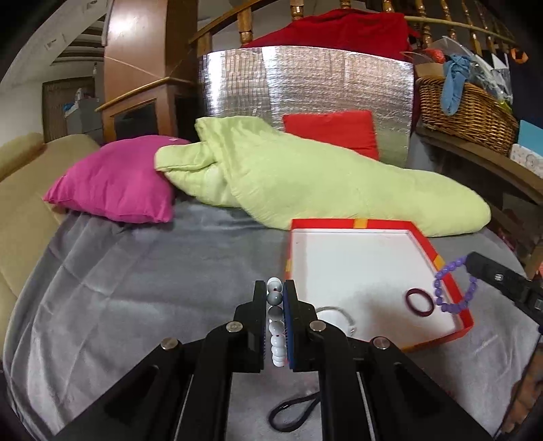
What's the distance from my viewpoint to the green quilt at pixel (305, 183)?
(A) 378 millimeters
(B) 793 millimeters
(A)
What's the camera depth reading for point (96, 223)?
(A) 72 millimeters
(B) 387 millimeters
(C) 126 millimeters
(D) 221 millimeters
(B)
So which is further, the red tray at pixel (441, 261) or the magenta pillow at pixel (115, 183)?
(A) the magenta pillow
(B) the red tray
(A)
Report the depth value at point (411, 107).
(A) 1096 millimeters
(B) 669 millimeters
(B)
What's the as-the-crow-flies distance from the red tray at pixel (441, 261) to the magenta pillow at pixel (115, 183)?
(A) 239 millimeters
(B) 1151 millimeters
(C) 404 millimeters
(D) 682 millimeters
(D)
